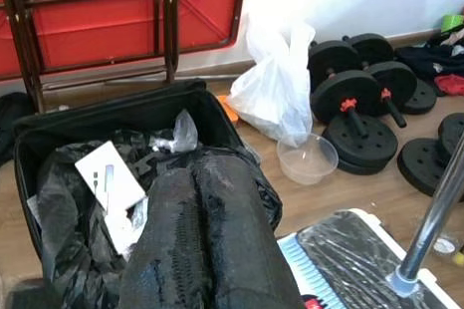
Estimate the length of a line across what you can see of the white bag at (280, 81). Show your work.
Physical size: about 21.1 cm
Endpoints: (240, 76), (310, 86)
Size in the image = sqrt((310 - 240)^2 + (86 - 76)^2) = 71 px
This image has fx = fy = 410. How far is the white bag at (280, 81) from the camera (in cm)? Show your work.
Distance = focal length * physical size / size in the image = 410 * 21.1 / 71 = 121.8 cm
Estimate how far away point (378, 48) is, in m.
1.35
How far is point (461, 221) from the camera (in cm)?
106.0
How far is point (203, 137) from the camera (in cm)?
101.3
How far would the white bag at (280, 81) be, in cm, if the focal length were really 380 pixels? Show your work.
Distance = focal length * physical size / size in the image = 380 * 21.1 / 71 = 112.9 cm
